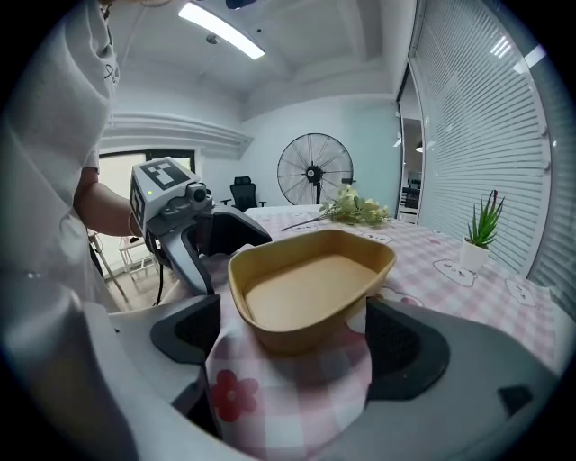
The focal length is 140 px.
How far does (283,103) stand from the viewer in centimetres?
210.8

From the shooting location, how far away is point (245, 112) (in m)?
2.55

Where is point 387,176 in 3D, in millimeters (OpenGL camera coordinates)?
(1520, 845, -1746)

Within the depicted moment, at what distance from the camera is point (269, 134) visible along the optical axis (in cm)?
244.2

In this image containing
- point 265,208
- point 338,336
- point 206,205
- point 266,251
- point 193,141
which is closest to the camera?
point 338,336

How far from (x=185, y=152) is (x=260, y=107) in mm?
1843

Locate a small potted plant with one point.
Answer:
(477, 248)

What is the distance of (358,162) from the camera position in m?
1.88

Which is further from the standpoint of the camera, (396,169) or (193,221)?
(396,169)

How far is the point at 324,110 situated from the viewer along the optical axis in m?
1.83

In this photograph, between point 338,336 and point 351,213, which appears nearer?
point 338,336

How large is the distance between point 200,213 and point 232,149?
3496mm

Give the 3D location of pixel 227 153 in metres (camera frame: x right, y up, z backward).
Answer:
(-1.421, 1.779, -2.726)

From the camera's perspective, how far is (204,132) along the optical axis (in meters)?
1.90

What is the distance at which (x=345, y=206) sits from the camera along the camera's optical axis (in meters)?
0.39

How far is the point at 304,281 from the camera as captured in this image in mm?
121

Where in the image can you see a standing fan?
[314,172]

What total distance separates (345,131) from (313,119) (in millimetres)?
605

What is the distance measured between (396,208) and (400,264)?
2290 mm
